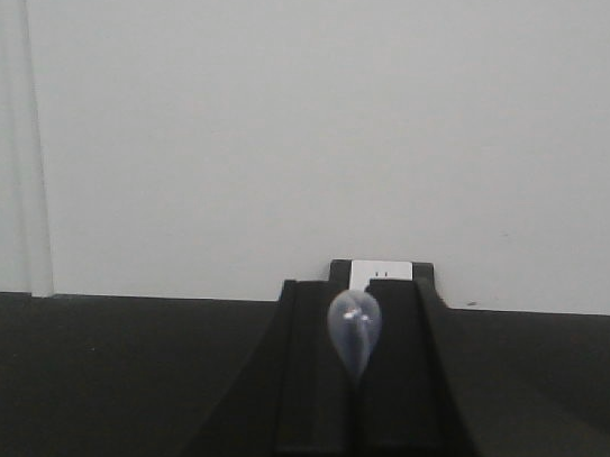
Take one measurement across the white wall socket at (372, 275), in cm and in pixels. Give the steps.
Real size ≈ 8.5 cm
Edges: (351, 275), (411, 275)
Apparent size = 411 - 351 = 60 px
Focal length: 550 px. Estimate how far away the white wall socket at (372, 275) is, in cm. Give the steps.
Depth = focal length × real size / apparent size = 550 × 8.5 / 60 = 77.9 cm
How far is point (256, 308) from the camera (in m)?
0.811
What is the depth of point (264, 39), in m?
0.761
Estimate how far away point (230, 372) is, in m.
0.649
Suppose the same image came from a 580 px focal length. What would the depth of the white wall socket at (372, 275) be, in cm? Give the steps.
Depth = focal length × real size / apparent size = 580 × 8.5 / 60 = 82.2 cm
